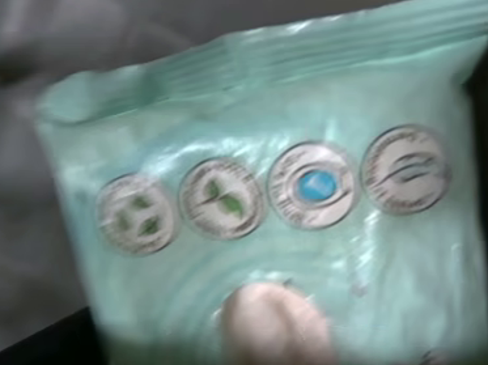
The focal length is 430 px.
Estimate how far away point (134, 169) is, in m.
0.07
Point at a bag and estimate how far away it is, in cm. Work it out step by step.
Location: (262, 156)
Edge pixels: (62, 201), (476, 201)
Span in pixels = 476 - 62 = 414 px
Actual span ≈ 7.5 cm
Depth = focal length × actual span / span in pixels = 430 × 7.5 / 414 = 7.8 cm
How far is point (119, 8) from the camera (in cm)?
8.6
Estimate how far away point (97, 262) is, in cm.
7.7
